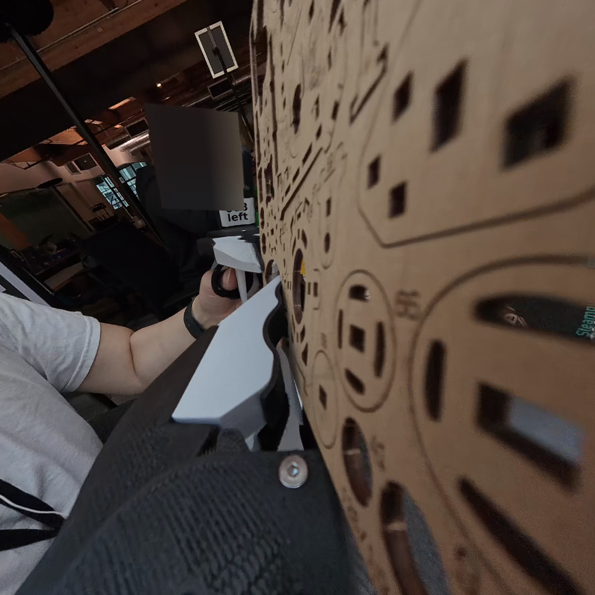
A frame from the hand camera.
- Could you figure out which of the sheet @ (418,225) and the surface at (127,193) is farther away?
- It's the surface at (127,193).
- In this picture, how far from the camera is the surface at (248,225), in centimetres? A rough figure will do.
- 30 cm or so.
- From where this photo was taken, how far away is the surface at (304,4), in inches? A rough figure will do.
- The camera is 3 in from the surface at (304,4).
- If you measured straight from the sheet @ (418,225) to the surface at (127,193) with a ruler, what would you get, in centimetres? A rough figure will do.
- 186 cm or so.
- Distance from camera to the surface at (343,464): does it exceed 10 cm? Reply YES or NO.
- NO
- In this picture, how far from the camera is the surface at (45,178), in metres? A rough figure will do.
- About 4.67 m.
